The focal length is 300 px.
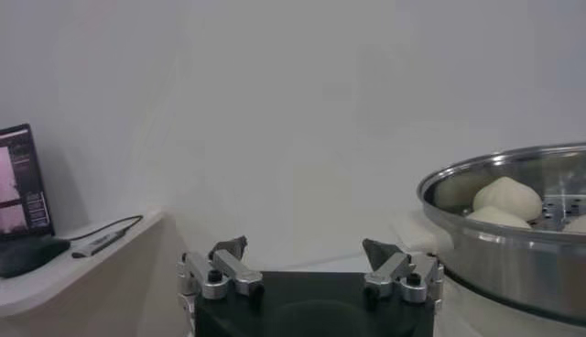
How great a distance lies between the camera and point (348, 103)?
25.38 inches

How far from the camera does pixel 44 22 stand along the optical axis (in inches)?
25.96

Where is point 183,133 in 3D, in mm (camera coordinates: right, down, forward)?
(-251, -83, 680)

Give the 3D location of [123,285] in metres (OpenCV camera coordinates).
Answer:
(-0.436, 0.294, 0.761)

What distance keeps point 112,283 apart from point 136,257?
0.343 feet

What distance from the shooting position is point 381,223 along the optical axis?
68.5cm

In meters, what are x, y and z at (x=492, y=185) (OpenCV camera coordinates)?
(0.271, 0.021, 0.409)

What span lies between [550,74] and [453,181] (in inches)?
15.41

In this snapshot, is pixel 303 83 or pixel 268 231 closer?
pixel 303 83

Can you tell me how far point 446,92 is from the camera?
62.5cm

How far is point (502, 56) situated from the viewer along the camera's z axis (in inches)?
23.66

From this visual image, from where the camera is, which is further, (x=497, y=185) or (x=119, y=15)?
(x=119, y=15)

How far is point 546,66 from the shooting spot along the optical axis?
59.4 cm

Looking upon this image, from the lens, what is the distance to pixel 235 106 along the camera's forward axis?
66.3 centimetres

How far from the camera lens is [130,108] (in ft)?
2.23

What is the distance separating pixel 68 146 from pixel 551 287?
88.2cm

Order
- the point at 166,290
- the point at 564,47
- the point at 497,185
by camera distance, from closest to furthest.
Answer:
the point at 497,185 < the point at 564,47 < the point at 166,290

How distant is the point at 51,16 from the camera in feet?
2.15

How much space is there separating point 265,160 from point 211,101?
176 mm

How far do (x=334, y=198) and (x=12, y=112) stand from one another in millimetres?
775

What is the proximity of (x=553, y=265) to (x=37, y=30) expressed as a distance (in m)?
0.96

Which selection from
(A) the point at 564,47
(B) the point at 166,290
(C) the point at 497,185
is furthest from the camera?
(B) the point at 166,290

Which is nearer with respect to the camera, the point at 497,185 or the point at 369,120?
the point at 497,185
